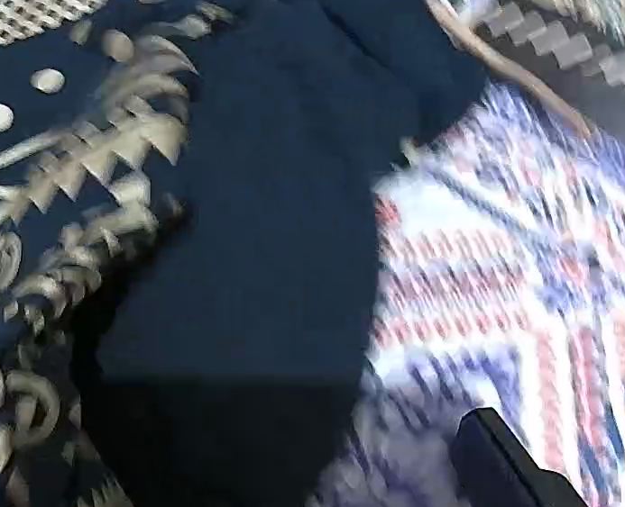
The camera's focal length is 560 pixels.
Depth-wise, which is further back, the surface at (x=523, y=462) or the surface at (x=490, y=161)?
My answer is the surface at (x=490, y=161).

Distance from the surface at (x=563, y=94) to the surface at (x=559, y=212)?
That's roughly 4.5 cm.

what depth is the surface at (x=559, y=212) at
The depth is 15.2 cm.

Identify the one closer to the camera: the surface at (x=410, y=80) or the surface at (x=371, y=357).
The surface at (x=371, y=357) is nearer.

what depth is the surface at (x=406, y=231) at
Somewhere near 15.2 cm.

